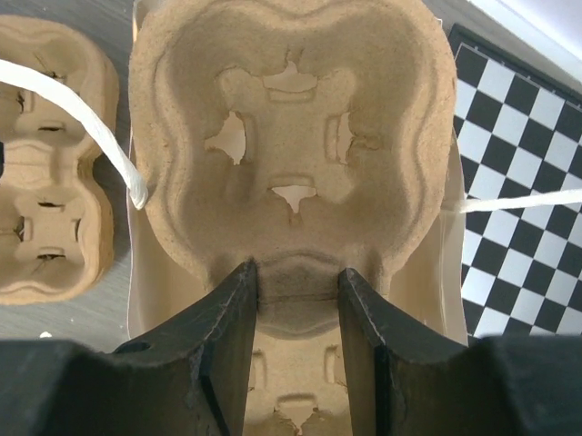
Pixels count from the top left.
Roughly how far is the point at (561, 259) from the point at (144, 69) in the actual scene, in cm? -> ~49.4 cm
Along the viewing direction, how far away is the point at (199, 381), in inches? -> Roughly 2.4 in from the viewpoint.
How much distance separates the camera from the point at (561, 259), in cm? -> It's about 44.5 cm away.
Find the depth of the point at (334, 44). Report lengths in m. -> About 0.137 m from the camera.
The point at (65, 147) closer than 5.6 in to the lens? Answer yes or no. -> no
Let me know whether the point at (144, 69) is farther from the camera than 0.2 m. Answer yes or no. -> no
